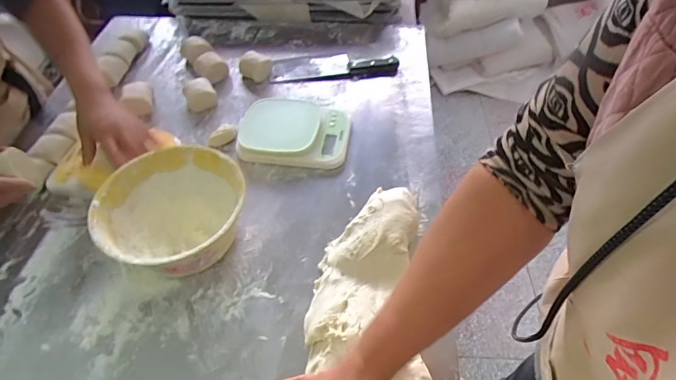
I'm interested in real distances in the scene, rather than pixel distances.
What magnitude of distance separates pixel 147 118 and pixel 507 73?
173.3 cm

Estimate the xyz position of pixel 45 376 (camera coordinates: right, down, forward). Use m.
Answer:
(-0.365, 0.232, 0.522)

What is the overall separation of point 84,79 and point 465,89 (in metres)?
1.718

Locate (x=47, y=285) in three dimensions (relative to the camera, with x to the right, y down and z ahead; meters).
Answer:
(-0.415, 0.137, 0.601)

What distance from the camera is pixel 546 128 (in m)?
0.297

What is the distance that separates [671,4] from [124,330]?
63.0 centimetres

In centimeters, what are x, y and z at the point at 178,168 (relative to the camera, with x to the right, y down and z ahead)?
(-24.8, -3.3, 65.3)

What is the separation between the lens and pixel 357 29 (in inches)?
40.85

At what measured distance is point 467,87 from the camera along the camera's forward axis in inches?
80.31

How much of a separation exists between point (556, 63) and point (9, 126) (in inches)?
86.30

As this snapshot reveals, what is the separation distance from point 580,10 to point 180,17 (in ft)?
6.082

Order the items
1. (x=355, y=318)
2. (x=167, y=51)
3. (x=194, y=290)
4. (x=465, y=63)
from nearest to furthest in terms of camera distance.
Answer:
(x=355, y=318) → (x=194, y=290) → (x=167, y=51) → (x=465, y=63)

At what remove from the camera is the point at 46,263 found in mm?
623

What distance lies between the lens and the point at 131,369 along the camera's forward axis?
52.7cm

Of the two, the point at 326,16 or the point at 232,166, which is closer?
the point at 232,166

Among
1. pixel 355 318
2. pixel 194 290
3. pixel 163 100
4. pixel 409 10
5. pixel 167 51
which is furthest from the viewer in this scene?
pixel 409 10

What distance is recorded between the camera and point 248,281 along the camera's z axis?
23.68 inches

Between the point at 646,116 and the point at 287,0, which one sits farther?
the point at 287,0

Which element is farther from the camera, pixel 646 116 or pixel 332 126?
pixel 332 126

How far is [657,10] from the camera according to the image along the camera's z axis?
0.612 ft

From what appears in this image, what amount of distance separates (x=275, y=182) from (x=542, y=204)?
0.471 m

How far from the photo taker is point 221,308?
1.902ft

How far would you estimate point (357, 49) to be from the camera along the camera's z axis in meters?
0.965
